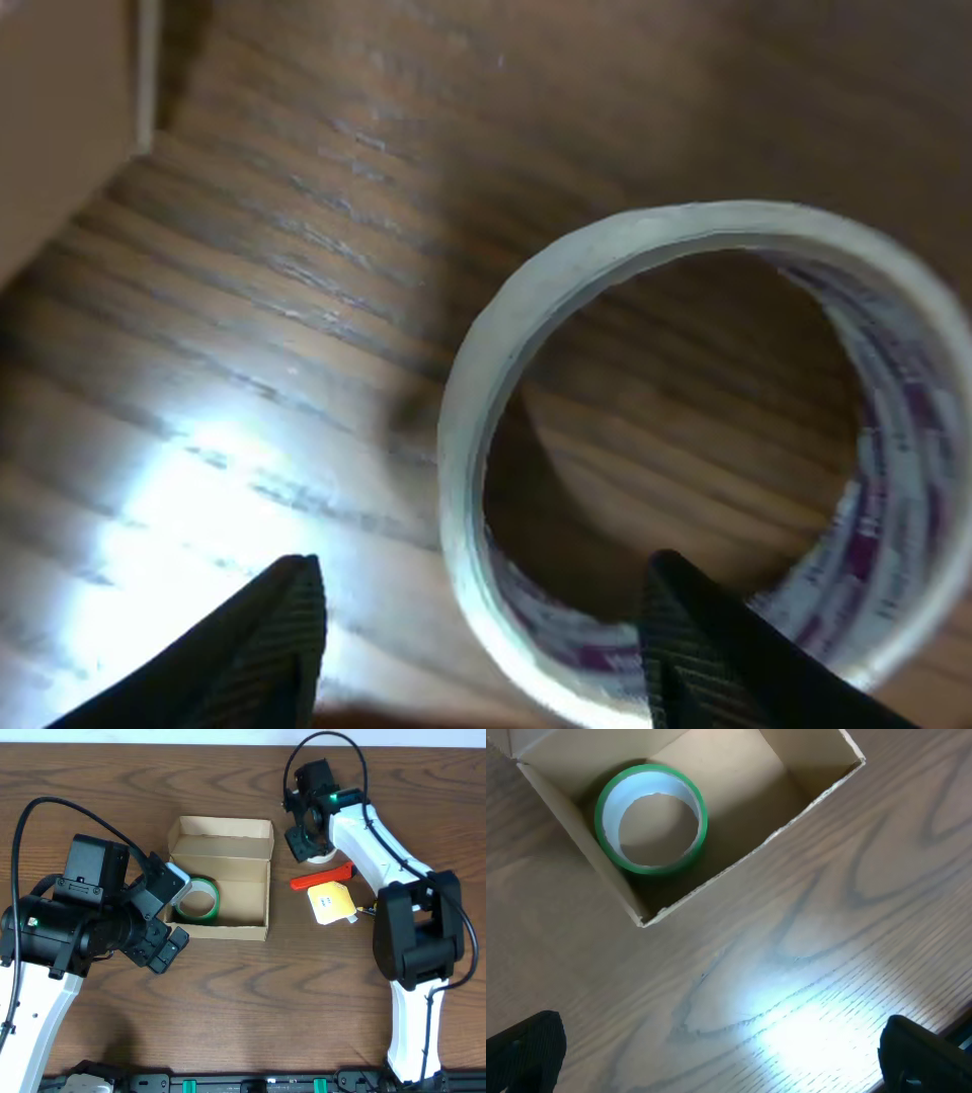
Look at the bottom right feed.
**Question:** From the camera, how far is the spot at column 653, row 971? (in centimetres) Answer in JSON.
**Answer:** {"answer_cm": 32.3}

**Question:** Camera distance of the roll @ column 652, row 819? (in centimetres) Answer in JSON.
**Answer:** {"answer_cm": 32.1}

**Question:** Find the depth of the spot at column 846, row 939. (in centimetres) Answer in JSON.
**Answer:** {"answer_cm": 33.6}

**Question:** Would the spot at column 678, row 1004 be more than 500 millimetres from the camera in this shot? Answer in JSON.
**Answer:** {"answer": false}

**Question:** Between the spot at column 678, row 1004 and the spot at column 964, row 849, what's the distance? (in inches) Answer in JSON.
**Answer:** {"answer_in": 12.6}

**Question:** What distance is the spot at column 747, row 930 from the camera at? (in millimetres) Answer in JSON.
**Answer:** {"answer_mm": 329}

